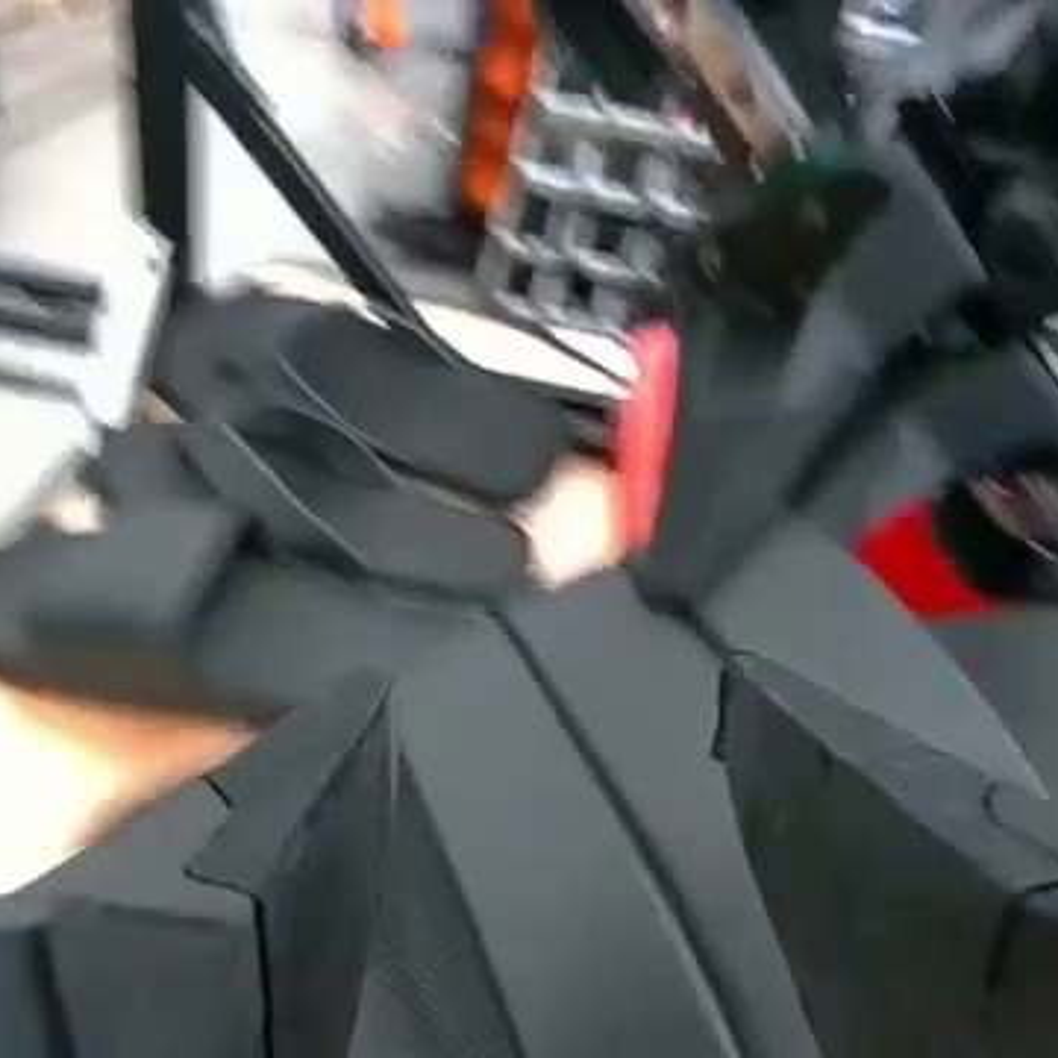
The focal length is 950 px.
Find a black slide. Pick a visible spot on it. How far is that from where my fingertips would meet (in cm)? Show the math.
Where the fingertips would meet: at (557, 696), depth ≈ 10.9 cm
Black slide: at (263, 351), depth ≈ 58.8 cm
Forward = object depth - fingertip depth = 58.8 - 10.9 = 47.9 cm
Right of the fingertips ≈ -13.6 cm
Down from the fingertips ≈ -13.2 cm
Distance = √(forward² + right² + down²) = √(47.9² + (-13.6)² + (-13.2)²) = 51.5 cm
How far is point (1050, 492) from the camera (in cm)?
20.1
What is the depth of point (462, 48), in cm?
234.3
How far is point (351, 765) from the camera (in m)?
0.079
